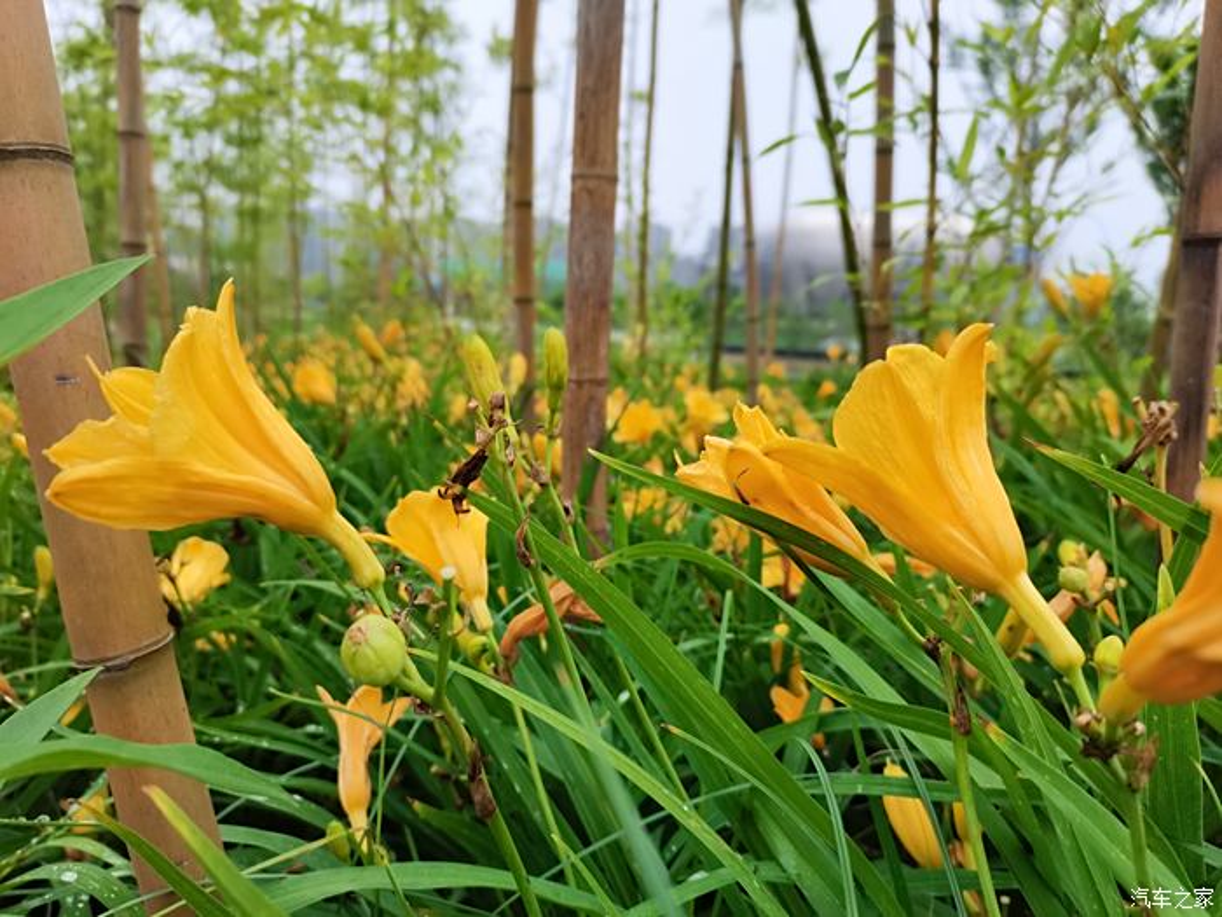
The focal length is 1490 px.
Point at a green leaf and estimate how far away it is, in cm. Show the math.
Pixel: (1137, 493)
Opposite edges: (1036, 444), (1208, 530)
Size in pixels = √((1208 − 1036)² + (530 − 444)²) = 192 px
Physical size ≈ 4.9 cm
Distance from the camera = focal length × physical size / size in pixels = 1490 × 4.9 / 192 = 38.0 cm
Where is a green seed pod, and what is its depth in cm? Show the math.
Pixel: (556, 365)
Opposite edges: (554, 413), (556, 329)
Size in pixels = √((556 − 554)² + (413 − 329)²) = 84 px
Physical size ≈ 2.3 cm
Distance from the camera = focal length × physical size / size in pixels = 1490 × 2.3 / 84 = 40.8 cm
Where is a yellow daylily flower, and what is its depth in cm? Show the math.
Pixel: (931, 475)
Opposite edges: (861, 371), (1067, 671)
Size in pixels = √((1067 − 861)² + (671 − 371)²) = 364 px
Physical size ≈ 8.2 cm
Distance from the camera = focal length × physical size / size in pixels = 1490 × 8.2 / 364 = 33.6 cm
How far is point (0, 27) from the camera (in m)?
0.359
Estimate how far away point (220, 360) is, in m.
0.345
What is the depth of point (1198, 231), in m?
0.489
